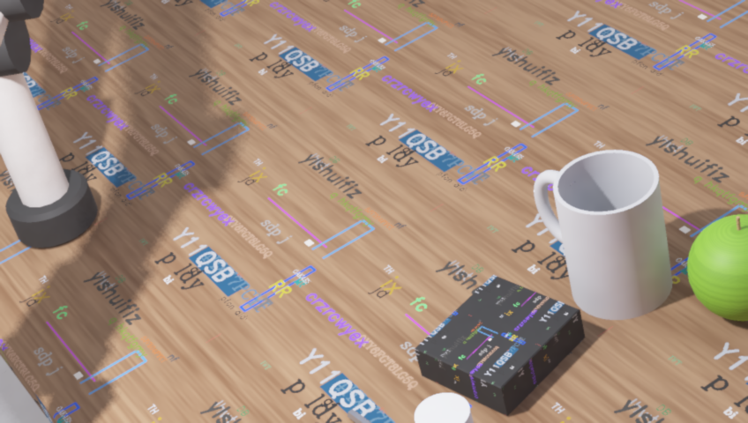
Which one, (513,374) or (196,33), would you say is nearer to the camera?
(513,374)

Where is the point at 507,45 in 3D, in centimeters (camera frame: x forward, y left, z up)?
(139.5, -11.9, 14.8)

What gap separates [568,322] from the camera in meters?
1.056

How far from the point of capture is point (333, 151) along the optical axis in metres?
1.323

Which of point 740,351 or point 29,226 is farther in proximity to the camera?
point 29,226

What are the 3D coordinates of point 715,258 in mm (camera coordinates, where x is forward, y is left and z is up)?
(1025, -223, -31)

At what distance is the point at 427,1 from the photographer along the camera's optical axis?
4.879 feet

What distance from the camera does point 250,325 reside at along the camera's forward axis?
3.825 ft

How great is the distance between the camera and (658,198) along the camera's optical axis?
104.8 centimetres

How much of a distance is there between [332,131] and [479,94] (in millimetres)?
129

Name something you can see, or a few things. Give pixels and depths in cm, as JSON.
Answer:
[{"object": "mug", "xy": [610, 242], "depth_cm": 104.4}]

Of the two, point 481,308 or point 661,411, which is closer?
point 661,411

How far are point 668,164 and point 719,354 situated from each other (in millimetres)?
217

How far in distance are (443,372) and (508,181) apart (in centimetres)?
23.1

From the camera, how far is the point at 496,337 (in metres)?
1.058

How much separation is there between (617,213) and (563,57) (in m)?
0.358

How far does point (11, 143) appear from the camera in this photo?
1249mm

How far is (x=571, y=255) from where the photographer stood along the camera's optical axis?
42.28 inches
